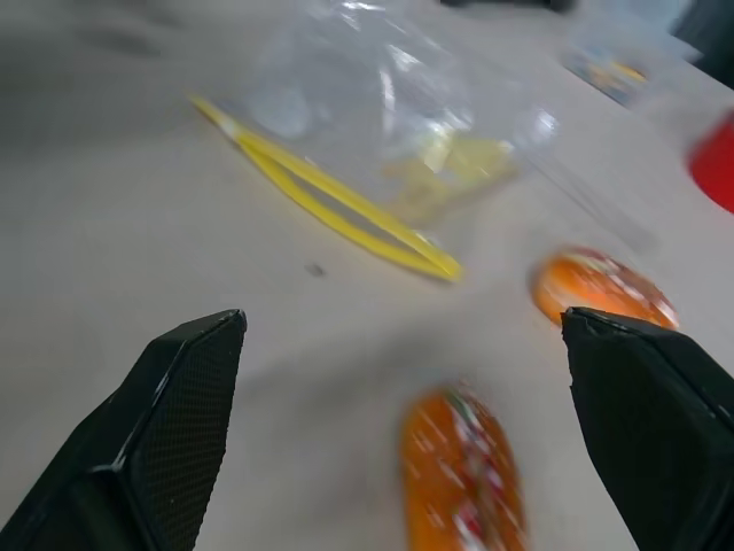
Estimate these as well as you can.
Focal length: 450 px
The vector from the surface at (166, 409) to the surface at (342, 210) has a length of 22.0 centimeters.
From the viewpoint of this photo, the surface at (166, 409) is 6.4 centimeters away.
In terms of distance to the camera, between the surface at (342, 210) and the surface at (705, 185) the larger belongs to the surface at (705, 185).
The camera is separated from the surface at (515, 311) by 25.7 centimeters.
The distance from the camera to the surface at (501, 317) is 25.2 centimeters.
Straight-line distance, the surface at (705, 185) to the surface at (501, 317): 27.8 centimeters.
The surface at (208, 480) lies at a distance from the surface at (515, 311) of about 21.4 centimeters.
